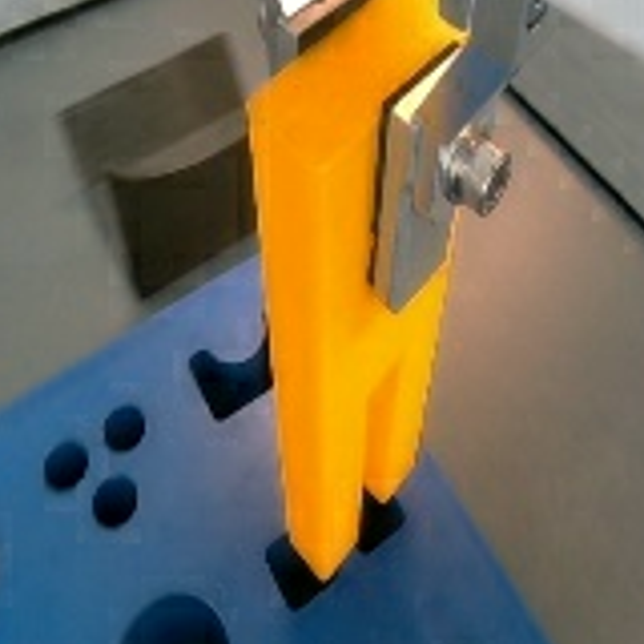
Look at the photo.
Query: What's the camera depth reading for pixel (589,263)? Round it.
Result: 39 centimeters
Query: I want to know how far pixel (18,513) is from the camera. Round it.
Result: 25 centimeters
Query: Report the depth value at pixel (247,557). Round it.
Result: 25 centimeters
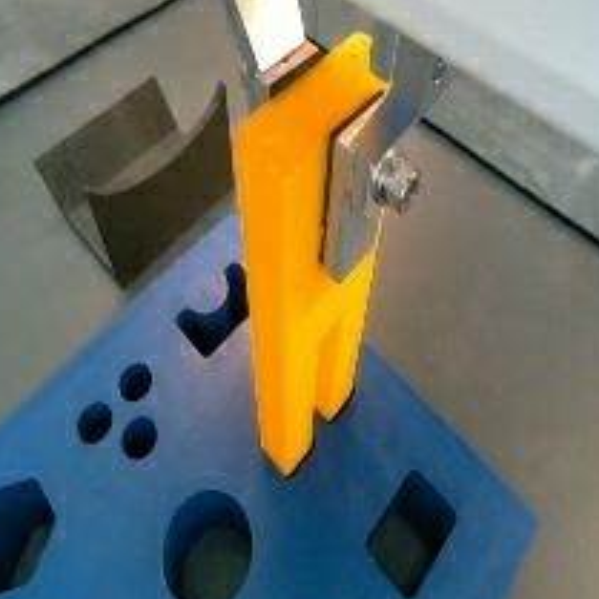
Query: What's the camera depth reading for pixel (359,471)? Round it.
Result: 23 centimeters
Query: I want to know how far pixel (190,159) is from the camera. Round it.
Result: 34 centimeters
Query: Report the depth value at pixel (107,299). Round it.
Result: 33 centimeters
